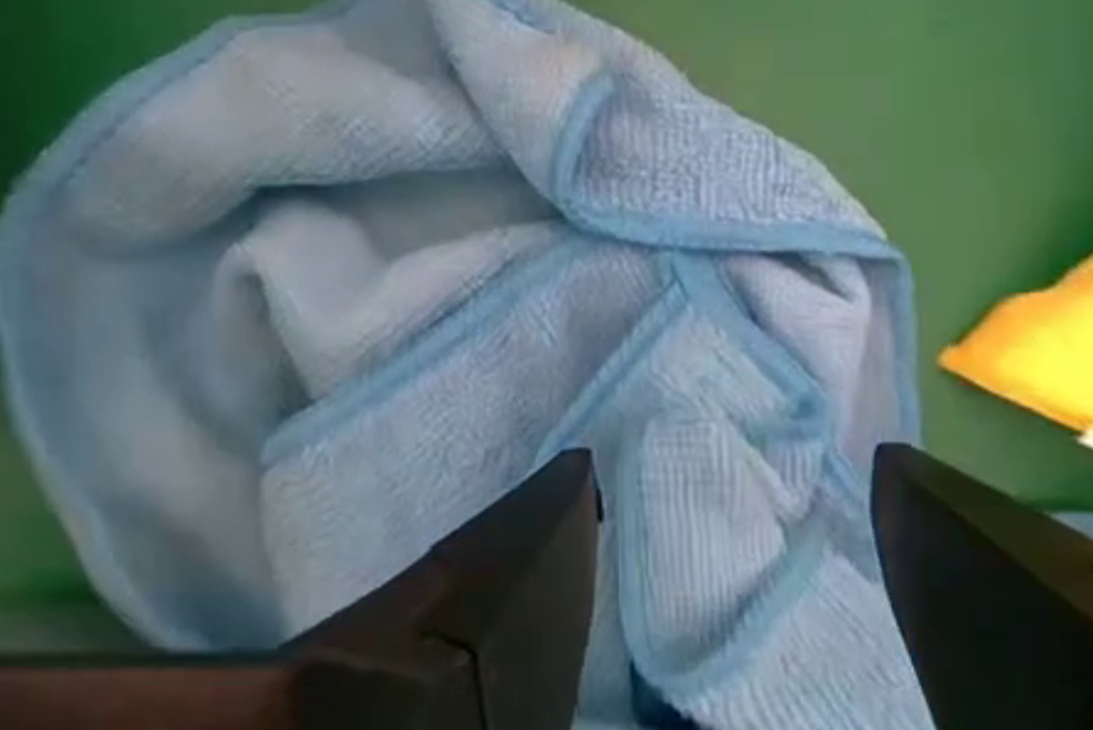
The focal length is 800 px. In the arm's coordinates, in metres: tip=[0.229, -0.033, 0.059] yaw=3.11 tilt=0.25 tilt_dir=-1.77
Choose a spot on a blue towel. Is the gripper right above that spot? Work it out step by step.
Blue towel: at (605, 387)
Where the gripper would land: (701, 434)
Offset right in the image ~ -0.018 m
Offset up in the image ~ 0.009 m
Image right, in the arm's axes = (cos(yaw), sin(yaw)) = (cos(3.11), sin(3.11)) = (-1.000, 0.032)
Image up, in the arm's axes = (-sin(yaw), cos(yaw)) = (-0.032, -1.000)
Move = offset right * image right + offset up * image up = -0.018 * (-1.000, 0.032) + 0.009 * (-0.032, -1.000) = (0.018, -0.010) m
Target = tip + move = (0.229, -0.033) + (0.018, -0.010) = (0.247, -0.043) m
Length of the move = sqrt(0.018**2 + (-0.010)**2) = 0.021 m
Lined up (within 0.02 m)? 0.021 >= 0.02, so no
